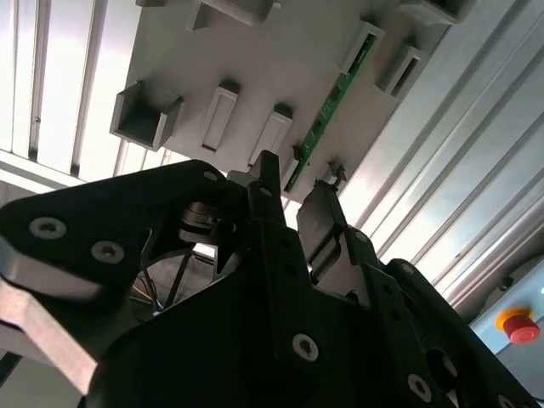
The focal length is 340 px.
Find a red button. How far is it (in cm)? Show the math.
Location: (522, 331)
Edge pixels: (508, 337), (532, 322)
Apparent size = √((532 − 508)² + (337 − 322)²) = 28 px
Actual size ≈ 2.6 cm
Depth = focal length × actual size / apparent size = 340 × 2.6 / 28 = 31.6 cm
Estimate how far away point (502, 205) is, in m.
0.32
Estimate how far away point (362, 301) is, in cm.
9.3
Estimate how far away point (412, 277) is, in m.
0.12
